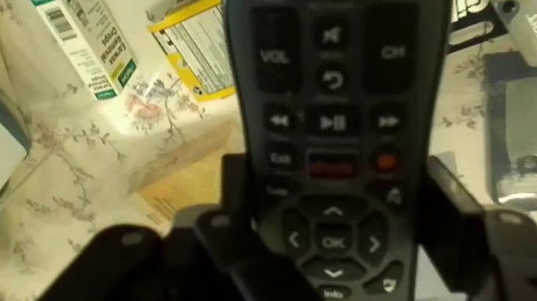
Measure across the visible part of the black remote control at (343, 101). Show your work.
Actual size: about 4.7 cm
Opposite edges: (238, 101), (435, 101)
Size in pixels = 435 - 238 = 197 px
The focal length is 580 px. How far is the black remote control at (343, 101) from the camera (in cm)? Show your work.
Distance = focal length * actual size / size in pixels = 580 * 4.7 / 197 = 13.8 cm
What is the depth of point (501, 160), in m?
0.473
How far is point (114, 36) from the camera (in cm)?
47.8
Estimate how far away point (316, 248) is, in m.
0.157
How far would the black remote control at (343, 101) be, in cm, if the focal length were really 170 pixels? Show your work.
Distance = focal length * actual size / size in pixels = 170 * 4.7 / 197 = 4.1 cm
